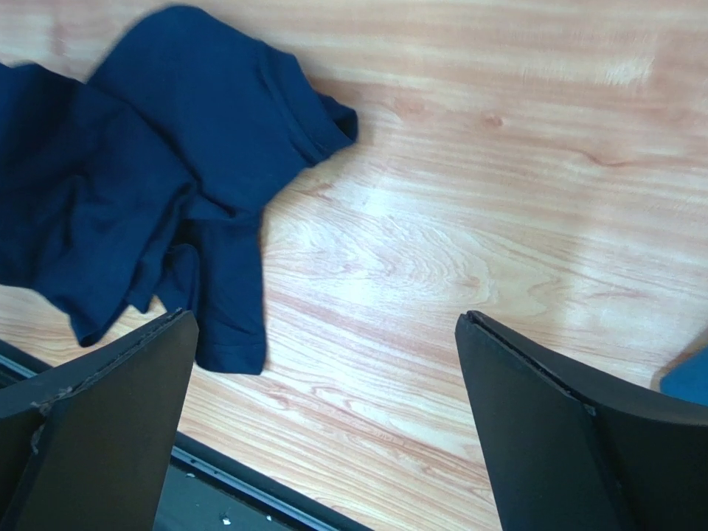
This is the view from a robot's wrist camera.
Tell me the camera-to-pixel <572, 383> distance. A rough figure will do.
3 inches
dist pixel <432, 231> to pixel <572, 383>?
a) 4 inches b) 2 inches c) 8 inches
c)
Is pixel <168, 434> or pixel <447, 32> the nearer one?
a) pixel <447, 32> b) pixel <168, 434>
b)
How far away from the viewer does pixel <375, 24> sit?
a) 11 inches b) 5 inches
a)
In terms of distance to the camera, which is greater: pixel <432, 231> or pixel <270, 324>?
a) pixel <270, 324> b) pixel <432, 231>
a)
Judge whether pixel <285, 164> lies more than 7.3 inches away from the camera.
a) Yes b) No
a)
